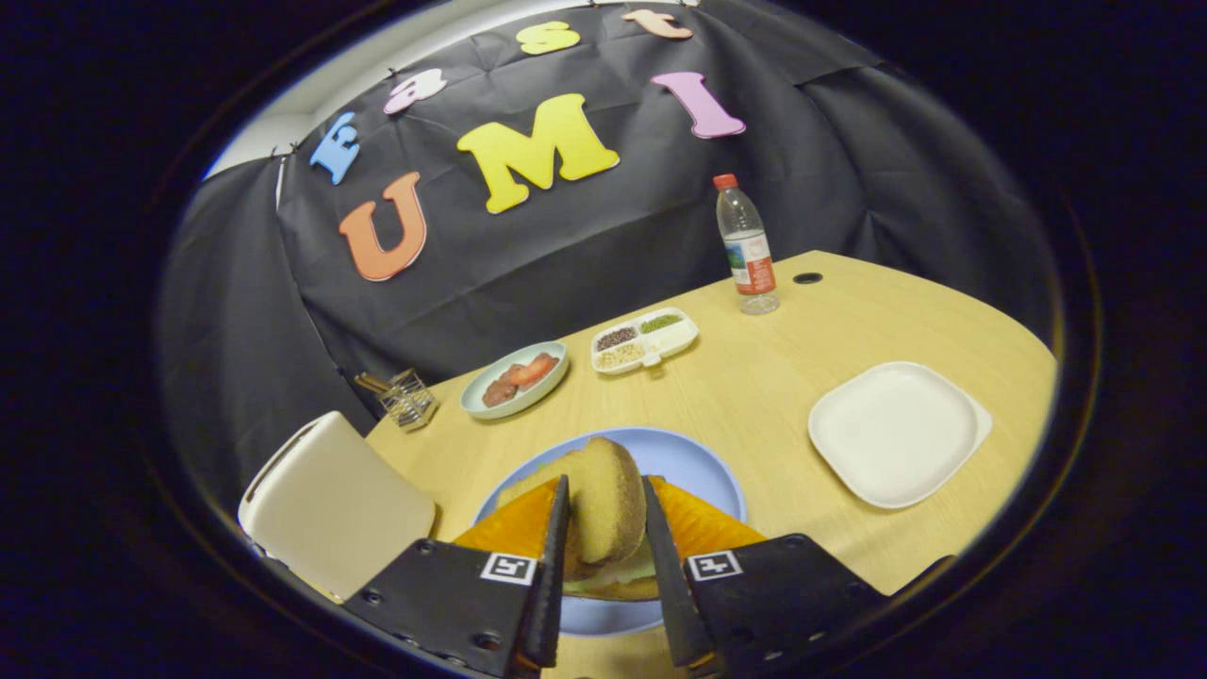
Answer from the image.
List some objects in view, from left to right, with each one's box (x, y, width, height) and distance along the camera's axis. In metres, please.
1. orange letter: [339, 172, 87, 109]; 0.619 m
2. yellow letter: [457, 93, 163, 121]; 0.545 m
3. red meat slice: [483, 379, 34, 28]; 0.455 m
4. red meat slice: [504, 352, 53, 35]; 0.477 m
5. white divided tray: [590, 306, 109, 68]; 0.425 m
6. clear plastic bottle: [713, 174, 66, 141]; 0.350 m

